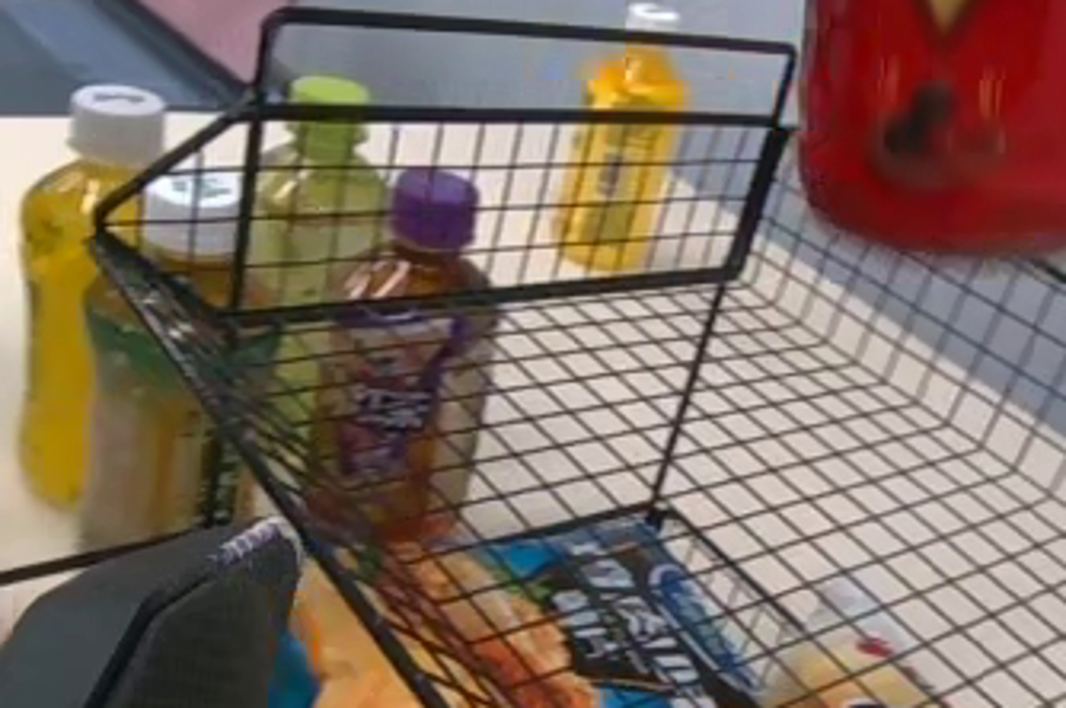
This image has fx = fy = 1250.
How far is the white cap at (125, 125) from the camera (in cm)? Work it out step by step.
Actual size ≈ 3.0 cm
Edges: (71, 125), (164, 125)
Size in the image = 164 - 71 = 93 px
Depth = focal length × actual size / size in the image = 1250 × 3.0 / 93 = 40.3 cm
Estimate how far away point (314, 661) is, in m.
0.304
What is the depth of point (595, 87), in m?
0.677
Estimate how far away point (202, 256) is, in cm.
35.2
